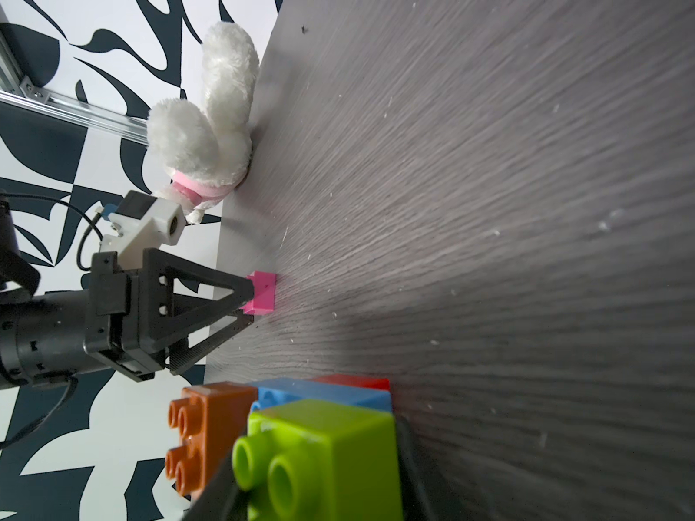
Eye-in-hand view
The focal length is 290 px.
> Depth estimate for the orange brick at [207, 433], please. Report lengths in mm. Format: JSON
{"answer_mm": 89}
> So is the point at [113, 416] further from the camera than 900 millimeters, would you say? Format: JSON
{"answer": false}
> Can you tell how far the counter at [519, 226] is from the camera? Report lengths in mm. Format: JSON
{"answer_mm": 79}
